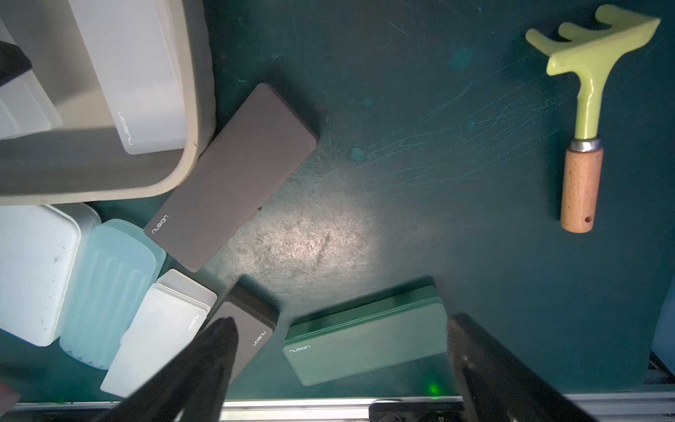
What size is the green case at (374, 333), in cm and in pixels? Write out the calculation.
Physical span ≈ 19.6 cm
Edges: (286, 356), (446, 316)
Apparent span = √((446 − 286)² + (356 − 316)²) = 165 px
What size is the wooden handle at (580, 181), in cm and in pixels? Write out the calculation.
Physical span ≈ 7.7 cm
Edges: (574, 232), (584, 152)
Apparent span = √((584 − 574)² + (232 − 152)²) = 81 px
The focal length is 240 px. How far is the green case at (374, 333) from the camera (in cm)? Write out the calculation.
Distance from the camera = focal length × physical span ÷ apparent span = 240 × 19.6 ÷ 165 = 28.5 cm
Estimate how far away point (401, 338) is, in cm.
27.8
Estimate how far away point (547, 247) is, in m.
0.259
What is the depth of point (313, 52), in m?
0.208
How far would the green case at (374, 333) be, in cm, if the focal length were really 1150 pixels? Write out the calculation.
Distance from the camera = focal length × physical span ÷ apparent span = 1150 × 19.6 ÷ 165 = 136.6 cm
